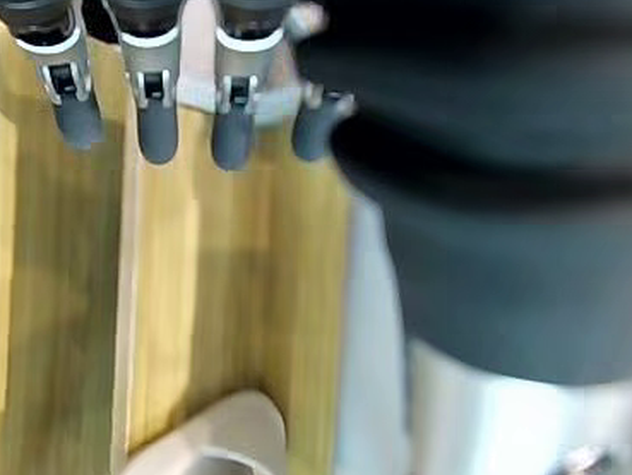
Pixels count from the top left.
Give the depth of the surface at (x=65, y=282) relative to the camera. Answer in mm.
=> 471 mm
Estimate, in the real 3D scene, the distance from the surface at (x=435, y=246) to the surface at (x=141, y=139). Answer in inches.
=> 5.1 in
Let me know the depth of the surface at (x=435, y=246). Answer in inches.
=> 2.8 in
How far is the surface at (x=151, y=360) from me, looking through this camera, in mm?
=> 368 mm
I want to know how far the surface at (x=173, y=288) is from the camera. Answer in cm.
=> 38.6 cm
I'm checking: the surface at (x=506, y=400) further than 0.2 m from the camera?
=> no
